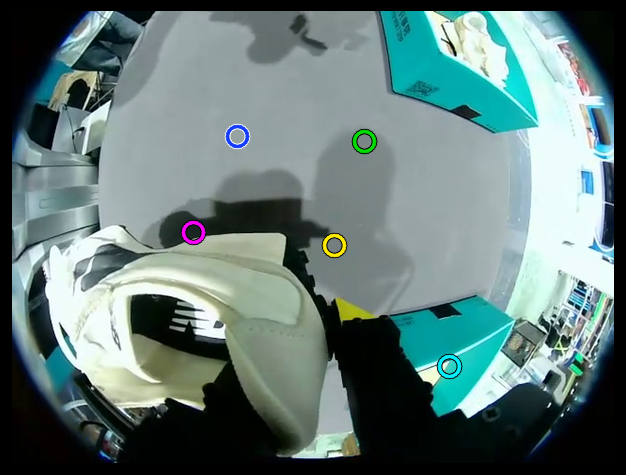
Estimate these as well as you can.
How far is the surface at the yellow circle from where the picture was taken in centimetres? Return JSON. {"answer_cm": 29.9}
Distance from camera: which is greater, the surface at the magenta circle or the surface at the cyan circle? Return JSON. {"answer": "surface at the cyan circle"}
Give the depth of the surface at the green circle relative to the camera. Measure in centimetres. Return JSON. {"answer_cm": 27.4}
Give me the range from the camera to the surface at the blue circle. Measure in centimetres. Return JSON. {"answer_cm": 25.7}
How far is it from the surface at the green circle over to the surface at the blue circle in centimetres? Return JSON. {"answer_cm": 19.0}
